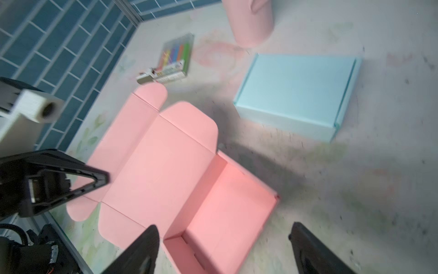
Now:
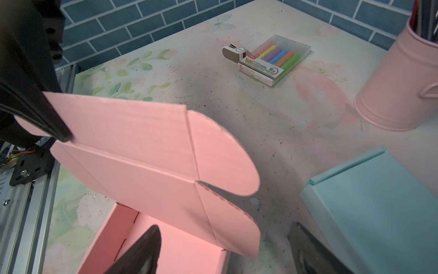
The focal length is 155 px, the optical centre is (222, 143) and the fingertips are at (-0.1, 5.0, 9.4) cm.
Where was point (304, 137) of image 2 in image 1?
[223, 86]
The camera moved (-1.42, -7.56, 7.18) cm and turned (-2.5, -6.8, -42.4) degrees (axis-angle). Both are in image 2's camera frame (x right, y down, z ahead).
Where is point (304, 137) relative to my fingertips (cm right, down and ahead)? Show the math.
Match in image 1: (223, 86)
Lens distortion: small, but non-square pixels can throw off triangulation
Estimated depth ≈ 26.0 cm
Right of the camera = (x - centre x) · depth / focal length = (304 - 222) · 26.0 / 155 = 13.8 cm
Down from the camera = (y - centre y) · depth / focal length = (137 - 143) · 26.0 / 155 = -1.0 cm
From the fingertips = (right, down, depth) - fingertips = (13.8, -1.0, 26.0) - (-0.1, 5.0, 9.4) = (13.9, -6.0, 16.6) cm
Between the fingers? no
